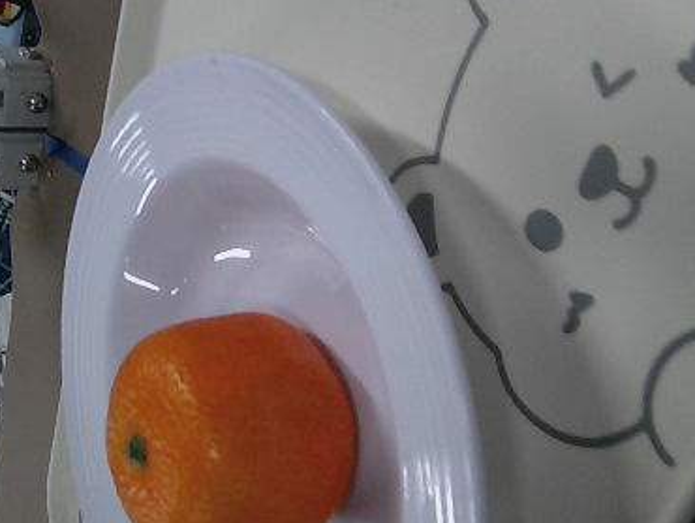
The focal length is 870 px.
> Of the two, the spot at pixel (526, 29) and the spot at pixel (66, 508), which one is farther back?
The spot at pixel (66, 508) sits farther back.
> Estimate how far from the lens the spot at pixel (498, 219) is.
Close to 8.1 in.
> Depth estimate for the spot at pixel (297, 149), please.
8.3 in from the camera.
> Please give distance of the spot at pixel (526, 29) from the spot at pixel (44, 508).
That's roughly 16.0 in.
